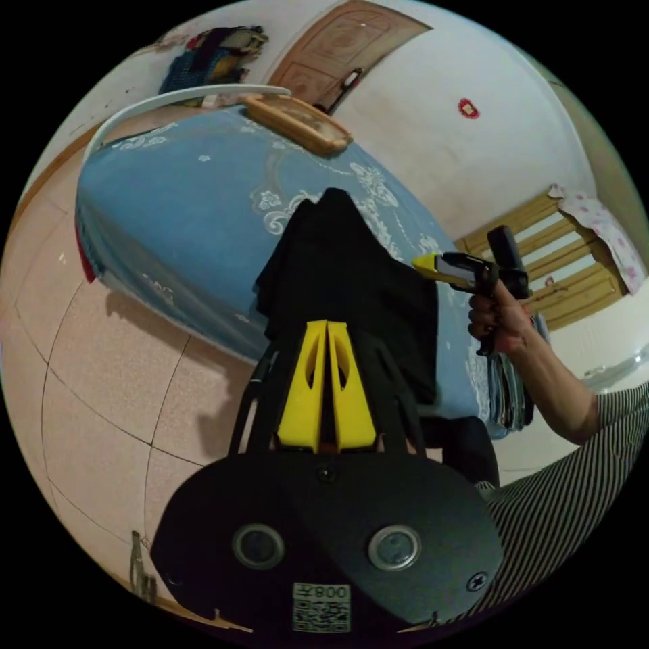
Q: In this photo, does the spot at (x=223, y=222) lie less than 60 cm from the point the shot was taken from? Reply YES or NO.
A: YES.
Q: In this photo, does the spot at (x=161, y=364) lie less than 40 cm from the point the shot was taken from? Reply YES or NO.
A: NO.
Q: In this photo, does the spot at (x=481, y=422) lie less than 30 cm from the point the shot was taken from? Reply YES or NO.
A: NO.
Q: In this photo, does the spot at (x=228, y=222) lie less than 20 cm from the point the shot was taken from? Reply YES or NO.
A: NO.
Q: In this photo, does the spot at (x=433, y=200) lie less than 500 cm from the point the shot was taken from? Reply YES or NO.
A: YES.
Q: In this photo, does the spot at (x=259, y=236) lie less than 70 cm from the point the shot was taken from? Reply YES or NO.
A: YES.
